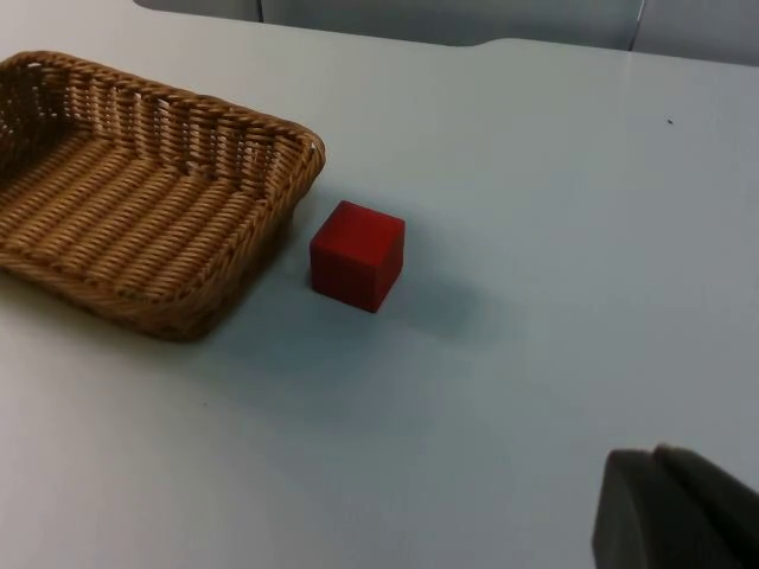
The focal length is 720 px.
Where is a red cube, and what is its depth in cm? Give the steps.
Location: (357, 254)
Edge pixels: (341, 301), (371, 209)
Apparent size = sqrt((371 - 341)^2 + (301 - 209)^2) = 97 px
True size ≈ 6.8 cm
Depth = focal length * true size / apparent size = 720 * 6.8 / 97 = 50.5 cm
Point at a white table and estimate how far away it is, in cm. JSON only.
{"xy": [534, 237], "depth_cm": 55.8}
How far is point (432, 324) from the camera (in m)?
0.500
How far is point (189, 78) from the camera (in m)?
0.696
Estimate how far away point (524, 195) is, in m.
0.592
